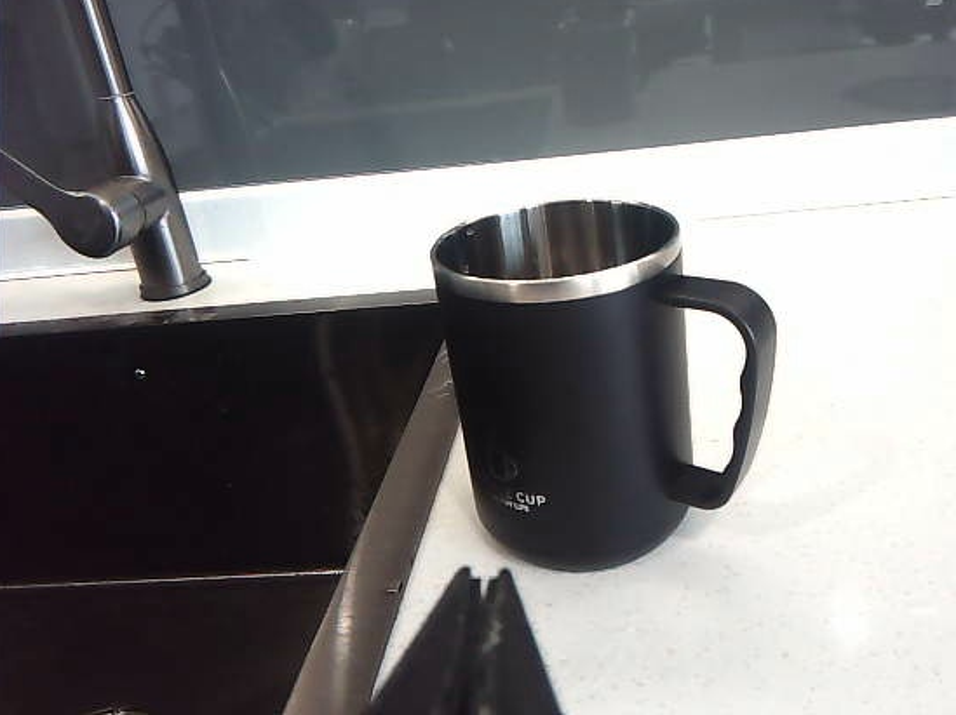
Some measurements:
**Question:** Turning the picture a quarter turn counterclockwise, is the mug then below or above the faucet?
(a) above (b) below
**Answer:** (a)

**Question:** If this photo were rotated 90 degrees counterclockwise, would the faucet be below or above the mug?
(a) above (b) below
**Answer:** (b)

